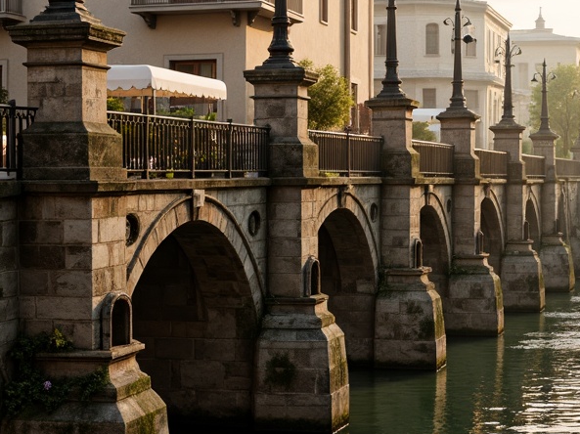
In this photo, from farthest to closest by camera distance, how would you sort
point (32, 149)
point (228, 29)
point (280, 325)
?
point (228, 29), point (280, 325), point (32, 149)

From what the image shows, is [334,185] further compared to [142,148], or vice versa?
[334,185]

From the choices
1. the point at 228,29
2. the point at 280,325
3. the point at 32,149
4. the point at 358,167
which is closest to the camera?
the point at 32,149

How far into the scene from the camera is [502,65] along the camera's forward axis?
7676 cm

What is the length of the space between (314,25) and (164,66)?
5.76m

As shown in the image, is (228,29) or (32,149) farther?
(228,29)

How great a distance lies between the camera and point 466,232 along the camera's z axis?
105 feet

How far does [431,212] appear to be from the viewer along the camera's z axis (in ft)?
98.1

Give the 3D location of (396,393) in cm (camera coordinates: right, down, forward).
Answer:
(230, 379, 2383)

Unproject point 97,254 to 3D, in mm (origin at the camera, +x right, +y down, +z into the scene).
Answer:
(-2274, 439, 13373)

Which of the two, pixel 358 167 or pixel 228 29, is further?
pixel 228 29

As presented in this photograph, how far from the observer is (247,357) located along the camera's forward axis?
19739 millimetres

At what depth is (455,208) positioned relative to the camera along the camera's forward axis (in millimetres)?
31968

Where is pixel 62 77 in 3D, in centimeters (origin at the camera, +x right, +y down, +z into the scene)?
(-264, -163, 1303)

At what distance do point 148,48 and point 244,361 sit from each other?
12.7m

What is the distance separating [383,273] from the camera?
26.0 meters

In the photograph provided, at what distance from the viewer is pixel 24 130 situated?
1319 cm

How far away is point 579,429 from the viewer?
68.4 feet

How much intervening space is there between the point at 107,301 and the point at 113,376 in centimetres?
90

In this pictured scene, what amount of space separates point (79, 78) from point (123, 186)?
4.89 ft

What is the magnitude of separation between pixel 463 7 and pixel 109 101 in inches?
1927

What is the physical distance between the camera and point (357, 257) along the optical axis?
25514 mm

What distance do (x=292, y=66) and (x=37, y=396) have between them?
8158 millimetres
